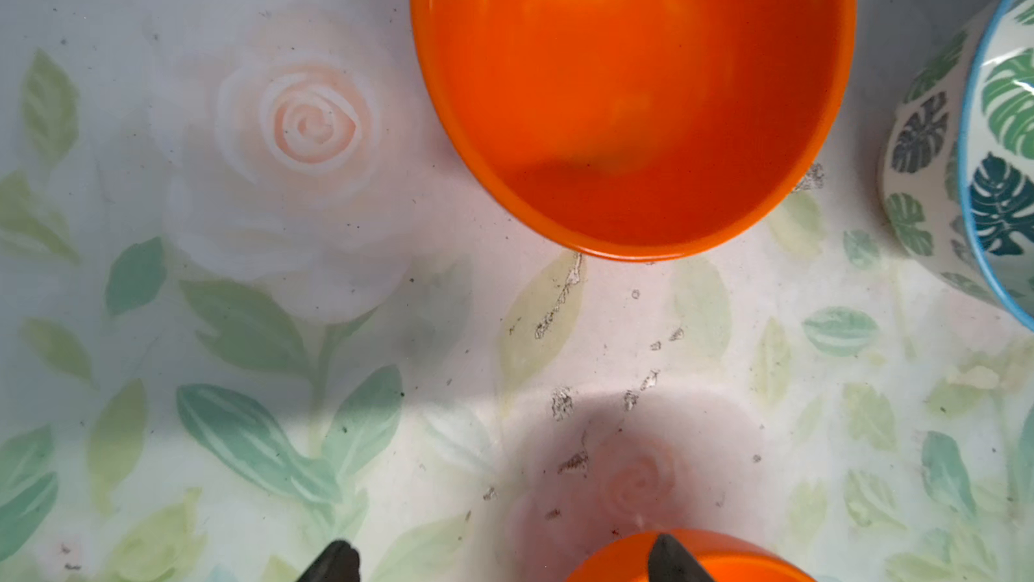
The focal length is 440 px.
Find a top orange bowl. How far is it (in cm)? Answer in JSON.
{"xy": [634, 15], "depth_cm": 15.0}
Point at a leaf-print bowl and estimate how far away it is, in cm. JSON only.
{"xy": [1010, 162], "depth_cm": 17.8}
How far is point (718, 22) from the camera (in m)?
0.14
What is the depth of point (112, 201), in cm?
14.1
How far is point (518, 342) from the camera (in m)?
0.17
